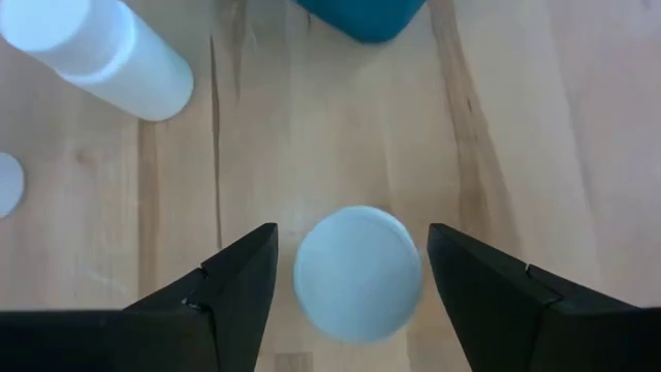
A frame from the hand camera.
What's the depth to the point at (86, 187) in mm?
182 mm
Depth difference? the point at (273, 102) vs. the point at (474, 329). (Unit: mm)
95 mm
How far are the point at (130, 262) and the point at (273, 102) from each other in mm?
111 mm
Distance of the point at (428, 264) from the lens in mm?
156 mm
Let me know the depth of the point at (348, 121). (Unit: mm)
170 mm
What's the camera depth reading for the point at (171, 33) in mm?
189 mm
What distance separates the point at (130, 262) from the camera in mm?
172 mm
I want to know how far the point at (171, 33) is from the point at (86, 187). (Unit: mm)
98 mm
